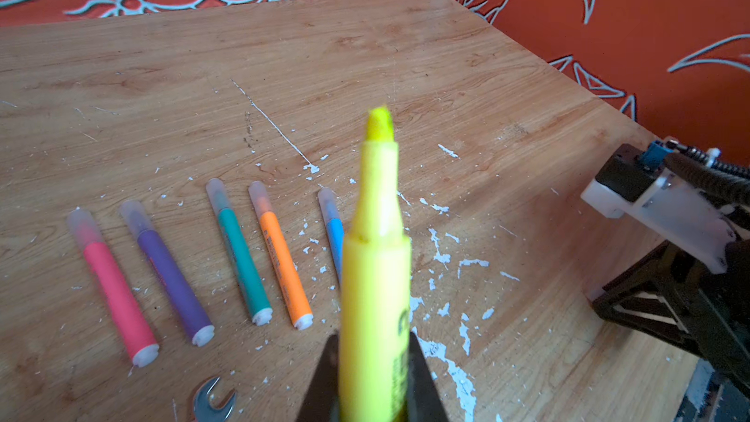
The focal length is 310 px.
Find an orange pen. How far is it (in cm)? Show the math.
Location: (281, 258)
Opposite edges: (255, 181), (306, 328)
Span in the image = sqrt((306 - 255)**2 + (328 - 181)**2) = 156 px
Actual span ~ 13.5 cm
Depth = focal length * actual span / span in the image = 310 * 13.5 / 156 = 26.8 cm
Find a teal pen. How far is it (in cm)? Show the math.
Location: (232, 233)
Opposite edges: (212, 179), (265, 323)
Span in the image = sqrt((265 - 212)**2 + (323 - 179)**2) = 153 px
Actual span ~ 13.4 cm
Depth = focal length * actual span / span in the image = 310 * 13.4 / 153 = 27.2 cm
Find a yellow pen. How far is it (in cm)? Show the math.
Location: (374, 332)
Opposite edges: (341, 282), (409, 284)
Span in the image = sqrt((409 - 341)**2 + (284 - 282)**2) = 68 px
Actual span ~ 1.4 cm
Depth = focal length * actual span / span in the image = 310 * 1.4 / 68 = 6.4 cm
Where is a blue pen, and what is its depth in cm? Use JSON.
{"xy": [325, 196], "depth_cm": 30.8}
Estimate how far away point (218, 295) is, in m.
0.25
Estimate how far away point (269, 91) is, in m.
0.41
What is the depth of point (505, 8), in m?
0.73
